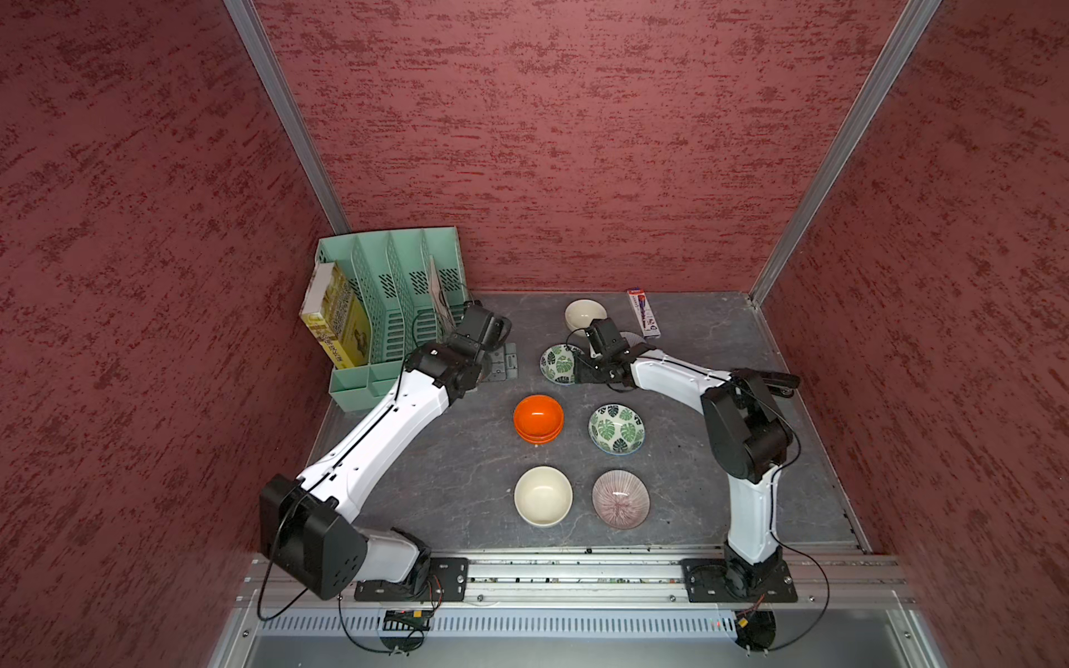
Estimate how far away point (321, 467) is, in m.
0.432
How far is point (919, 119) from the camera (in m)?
0.735
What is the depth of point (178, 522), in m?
0.618
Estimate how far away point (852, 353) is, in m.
0.891
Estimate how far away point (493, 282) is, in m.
1.249
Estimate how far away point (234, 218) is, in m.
0.723
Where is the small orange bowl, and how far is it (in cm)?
(538, 418), 92.4 cm
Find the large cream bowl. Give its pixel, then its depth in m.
(543, 496), 0.839 m
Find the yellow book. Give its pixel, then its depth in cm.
(332, 309), 86.9 cm
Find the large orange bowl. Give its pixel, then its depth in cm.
(534, 427), 90.8 cm
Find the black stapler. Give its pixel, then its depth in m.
(776, 382), 0.998 m
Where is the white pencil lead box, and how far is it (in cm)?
(642, 305), 118.9 cm
